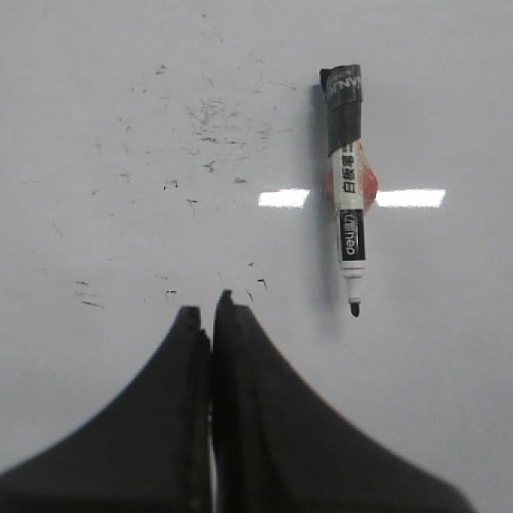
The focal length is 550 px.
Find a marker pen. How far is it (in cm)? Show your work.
Pixel: (341, 83)
Opposite edges: (339, 66), (361, 282)
Span in pixels = sqrt((361 - 339)^2 + (282 - 66)^2) = 217 px
True span: about 12.1 cm
Distance = focal length * true span / span in pixels = 550 * 12.1 / 217 = 30.7 cm
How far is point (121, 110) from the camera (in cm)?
33.0
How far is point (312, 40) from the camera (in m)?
0.330
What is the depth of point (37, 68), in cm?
33.3
